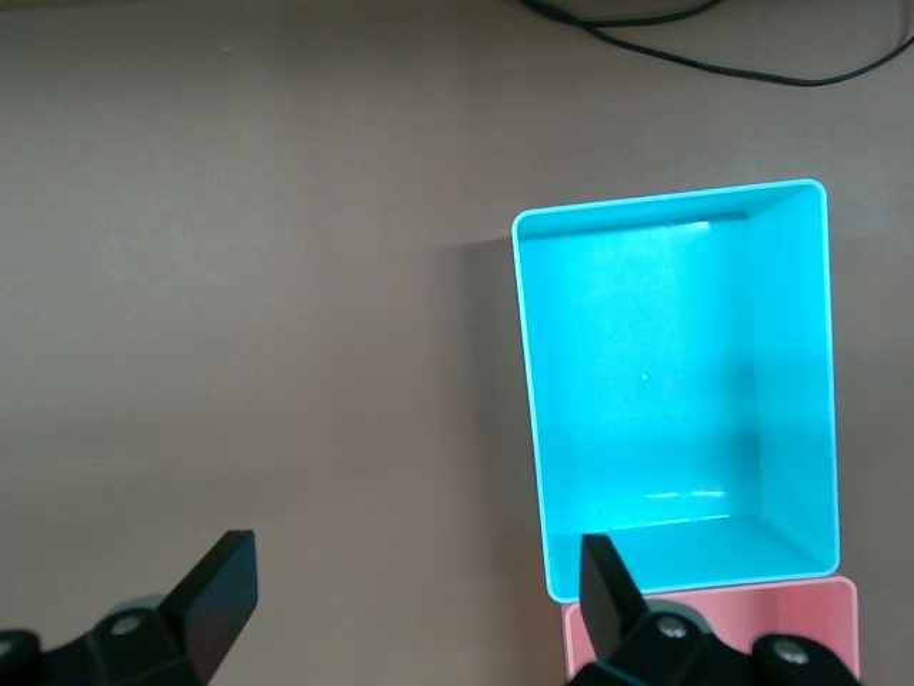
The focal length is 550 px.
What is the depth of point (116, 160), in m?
0.518
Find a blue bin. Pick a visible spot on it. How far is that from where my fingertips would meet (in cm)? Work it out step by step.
Where the fingertips would meet: at (424, 546), depth ≈ 16.4 cm
Blue bin: at (677, 310), depth ≈ 52.7 cm
Forward = object depth - fingertip depth = 52.7 - 16.4 = 36.3 cm
Right of the fingertips ≈ 21.8 cm
Down from the fingertips ≈ -9.3 cm
Straight-line distance = √(forward² + right² + down²) = √(36.3² + 21.8² + (-9.3)²) = 43.4 cm
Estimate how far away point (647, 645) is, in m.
0.100
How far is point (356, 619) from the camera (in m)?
0.559
